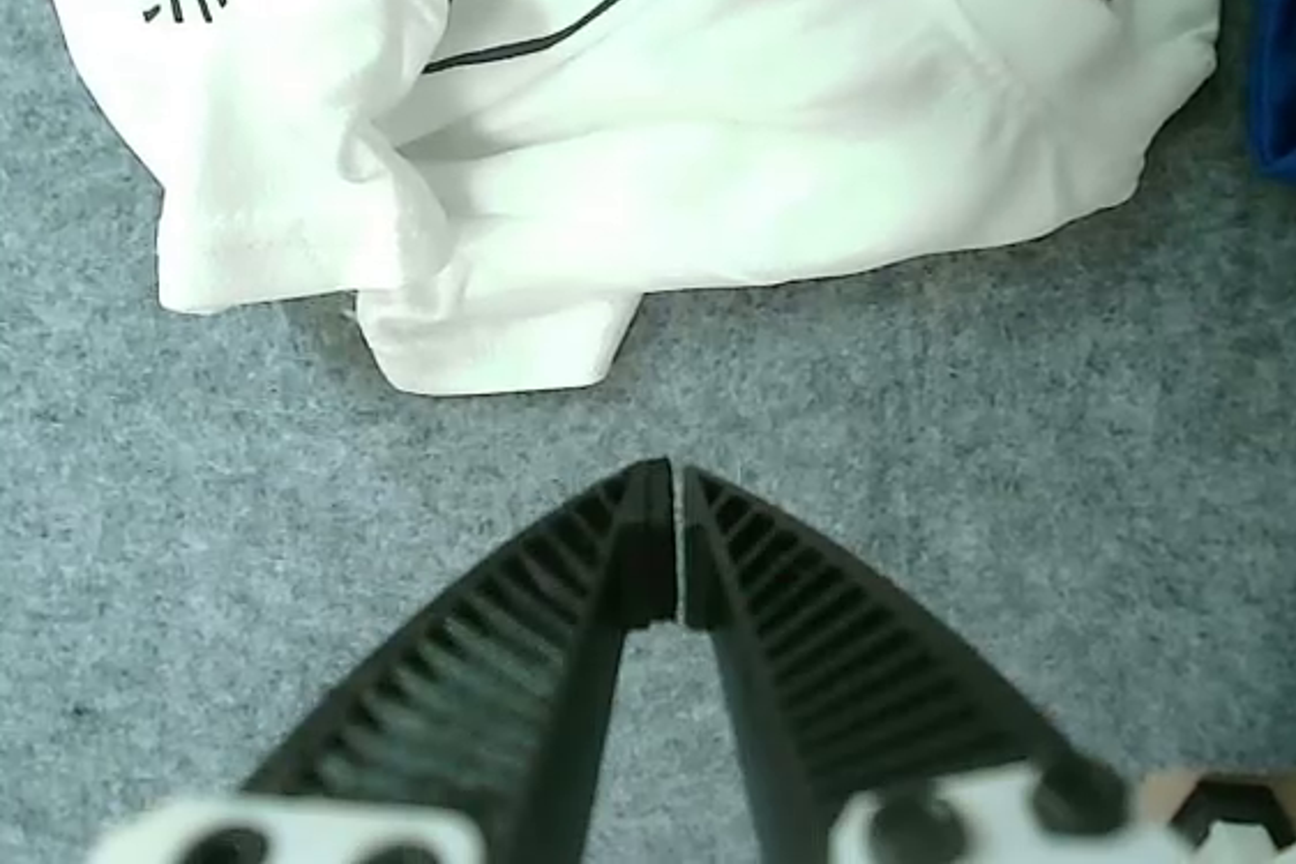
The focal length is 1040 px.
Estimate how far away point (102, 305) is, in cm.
25.8
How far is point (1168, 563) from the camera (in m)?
0.209
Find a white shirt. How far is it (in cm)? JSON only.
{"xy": [692, 58], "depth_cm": 20.2}
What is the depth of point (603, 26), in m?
0.209
